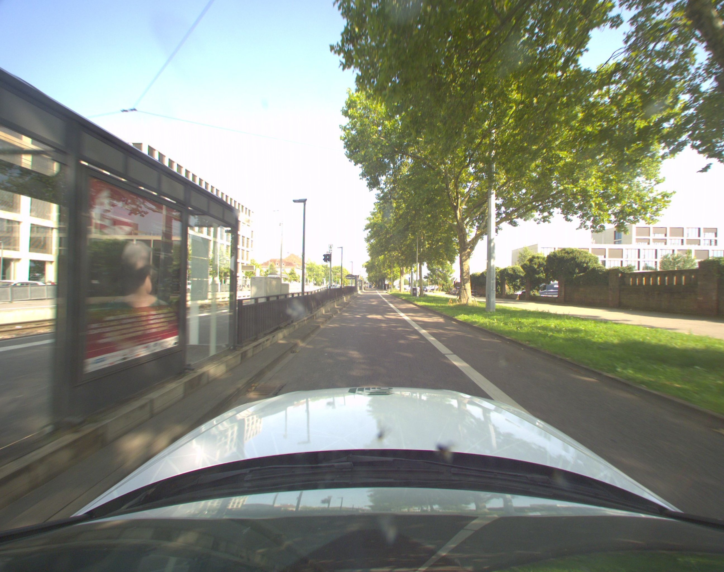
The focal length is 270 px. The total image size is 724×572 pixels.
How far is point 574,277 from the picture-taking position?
20.9 meters

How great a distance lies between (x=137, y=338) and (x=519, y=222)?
28285mm

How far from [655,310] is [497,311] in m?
8.76

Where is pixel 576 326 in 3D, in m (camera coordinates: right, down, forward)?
(7.05, 1.39, 9.14)

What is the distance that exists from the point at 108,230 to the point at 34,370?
45976 mm

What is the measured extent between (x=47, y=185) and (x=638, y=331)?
45.3ft

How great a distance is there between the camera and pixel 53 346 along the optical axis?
15.3 feet

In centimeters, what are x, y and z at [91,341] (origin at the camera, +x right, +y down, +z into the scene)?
(-526, 108, 517)

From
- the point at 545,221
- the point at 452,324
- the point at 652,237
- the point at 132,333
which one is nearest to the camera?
the point at 132,333

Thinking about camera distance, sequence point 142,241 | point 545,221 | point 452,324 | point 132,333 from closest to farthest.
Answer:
point 132,333, point 452,324, point 545,221, point 142,241

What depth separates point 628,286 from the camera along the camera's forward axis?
648 inches

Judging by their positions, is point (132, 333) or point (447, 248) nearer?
point (132, 333)

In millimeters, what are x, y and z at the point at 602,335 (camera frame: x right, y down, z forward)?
(6356, 1361, 7308)

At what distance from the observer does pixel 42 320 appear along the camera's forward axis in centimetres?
1093

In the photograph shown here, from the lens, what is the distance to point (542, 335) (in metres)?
7.16

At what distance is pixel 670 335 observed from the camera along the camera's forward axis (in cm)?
756

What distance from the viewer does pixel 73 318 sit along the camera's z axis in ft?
37.1

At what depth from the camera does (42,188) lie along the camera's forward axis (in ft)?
11.6

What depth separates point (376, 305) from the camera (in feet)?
71.5

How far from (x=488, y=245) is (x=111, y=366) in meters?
15.9

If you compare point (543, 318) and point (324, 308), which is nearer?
point (543, 318)

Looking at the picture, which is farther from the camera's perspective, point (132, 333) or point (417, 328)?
point (417, 328)

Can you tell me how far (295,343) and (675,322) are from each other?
46.5 ft
